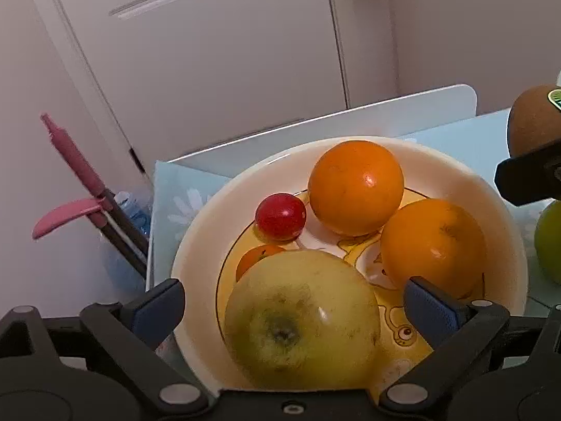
- Let me know the depth of the green apple at column 300, row 314.
a) 31 centimetres b) 14 centimetres c) 64 centimetres
- b)
- Not the pixel distance, the real one: how far is the green apple at column 300, row 314 from the small orange at column 355, row 186?
a) 4 centimetres b) 6 centimetres c) 10 centimetres
- c)
- How much jaw opening does the red tomato at column 280, row 214 require?
a) 7 centimetres b) 3 centimetres
- b)
- depth from camera for the red tomato at column 280, row 214
a) 14 centimetres b) 24 centimetres
- b)
